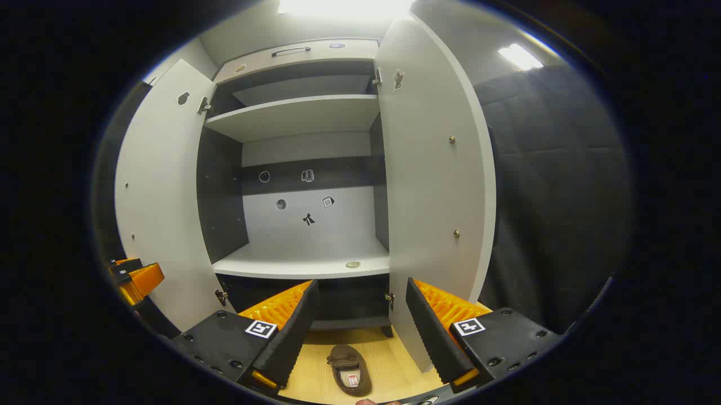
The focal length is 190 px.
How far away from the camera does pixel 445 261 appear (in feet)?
0.54

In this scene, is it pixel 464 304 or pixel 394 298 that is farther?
pixel 394 298

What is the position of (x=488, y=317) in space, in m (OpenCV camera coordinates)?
(0.067, 0.066, 0.058)

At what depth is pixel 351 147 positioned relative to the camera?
636mm

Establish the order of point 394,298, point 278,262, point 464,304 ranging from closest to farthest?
point 464,304
point 394,298
point 278,262

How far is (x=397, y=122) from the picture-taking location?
0.853ft

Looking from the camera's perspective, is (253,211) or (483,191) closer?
(483,191)

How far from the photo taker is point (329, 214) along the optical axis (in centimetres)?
64.5

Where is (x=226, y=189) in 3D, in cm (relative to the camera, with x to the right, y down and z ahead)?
(-44.9, -6.3, 47.3)

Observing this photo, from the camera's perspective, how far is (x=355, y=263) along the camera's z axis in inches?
16.37

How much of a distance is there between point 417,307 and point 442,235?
0.305ft

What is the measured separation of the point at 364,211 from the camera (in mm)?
664

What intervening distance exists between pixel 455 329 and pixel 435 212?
0.14m

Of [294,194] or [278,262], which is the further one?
[294,194]

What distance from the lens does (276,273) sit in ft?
1.17

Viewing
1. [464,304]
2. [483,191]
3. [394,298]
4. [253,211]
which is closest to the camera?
[464,304]

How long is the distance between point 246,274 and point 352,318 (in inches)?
12.09

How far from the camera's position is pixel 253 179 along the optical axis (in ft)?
1.93

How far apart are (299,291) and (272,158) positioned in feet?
2.03

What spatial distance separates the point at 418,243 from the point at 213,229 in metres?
0.53

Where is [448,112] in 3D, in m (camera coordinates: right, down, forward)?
(0.082, -0.099, 0.132)

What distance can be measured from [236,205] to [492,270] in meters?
1.22

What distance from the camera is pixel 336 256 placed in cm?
46.7
